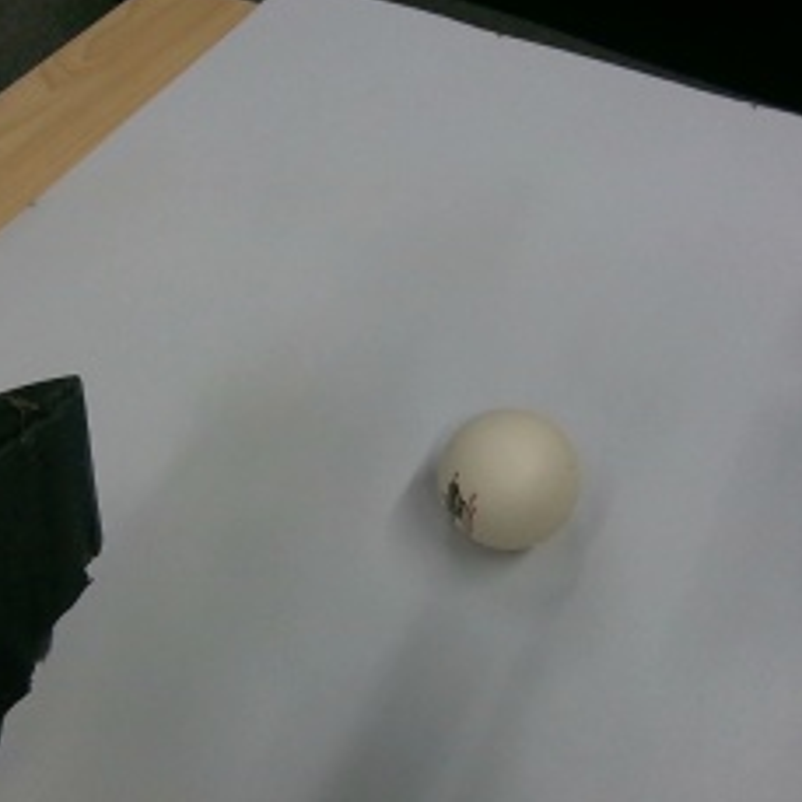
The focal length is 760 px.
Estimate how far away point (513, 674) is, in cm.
20.8
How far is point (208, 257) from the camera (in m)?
0.30
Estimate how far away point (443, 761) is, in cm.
19.6
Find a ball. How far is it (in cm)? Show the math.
Position in the image: (502, 478)
Opposite edges: (436, 481), (579, 481)
Size in the image = 579 - 436 = 143 px
Real size ≈ 4.0 cm
Depth = focal length · real size / size in the image = 760 · 4.0 / 143 = 21.3 cm
